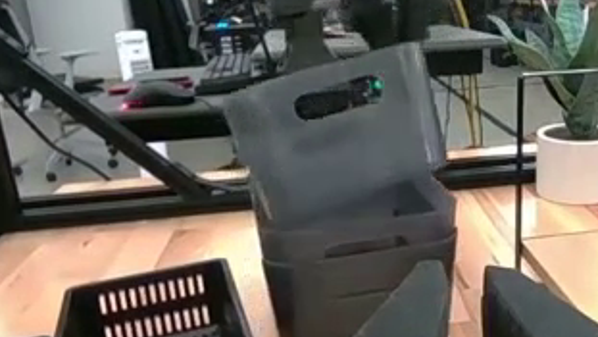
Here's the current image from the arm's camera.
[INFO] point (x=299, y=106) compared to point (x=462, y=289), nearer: point (x=299, y=106)
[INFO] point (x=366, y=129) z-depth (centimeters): 38.1
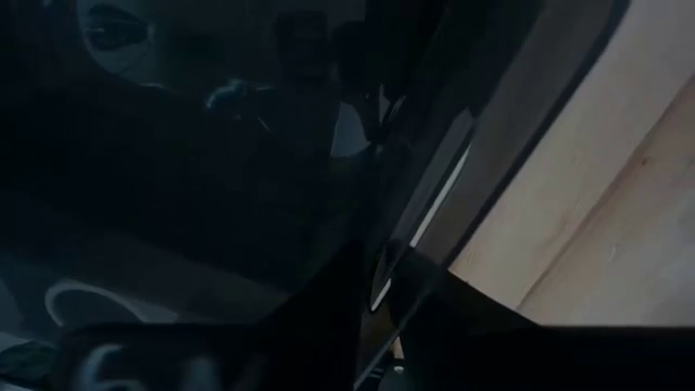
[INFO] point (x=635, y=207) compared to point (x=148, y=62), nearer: point (x=148, y=62)
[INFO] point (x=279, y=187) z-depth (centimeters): 20.0
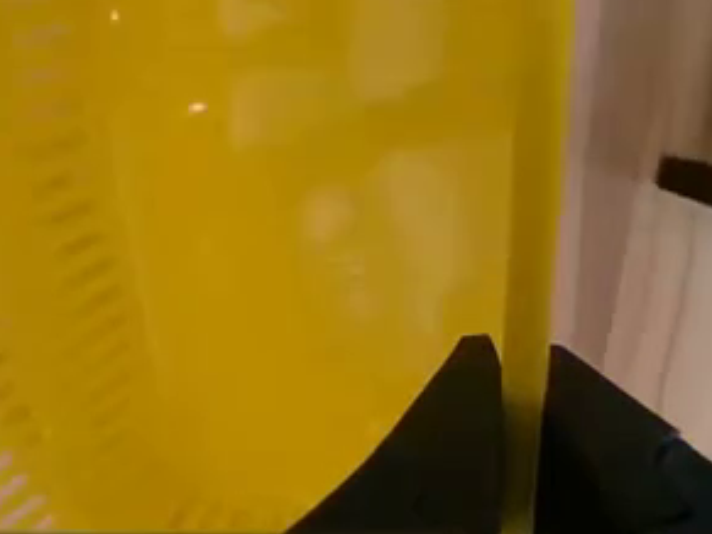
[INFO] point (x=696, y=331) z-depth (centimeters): 28.7
